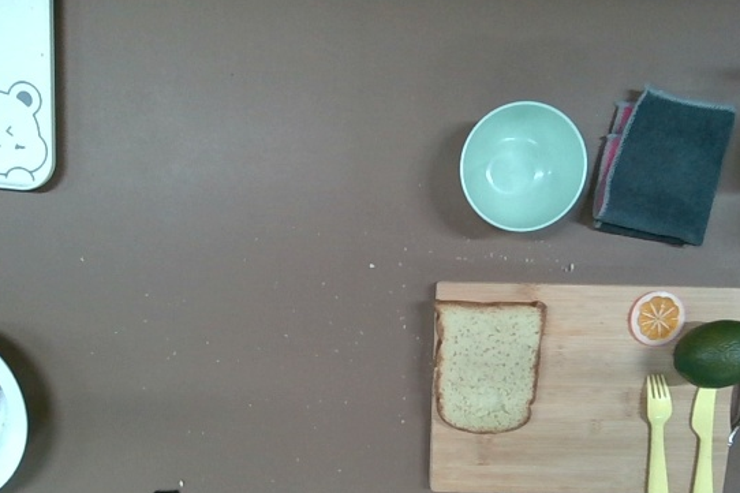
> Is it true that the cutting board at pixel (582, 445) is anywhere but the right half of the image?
no
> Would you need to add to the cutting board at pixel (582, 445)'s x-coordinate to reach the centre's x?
no
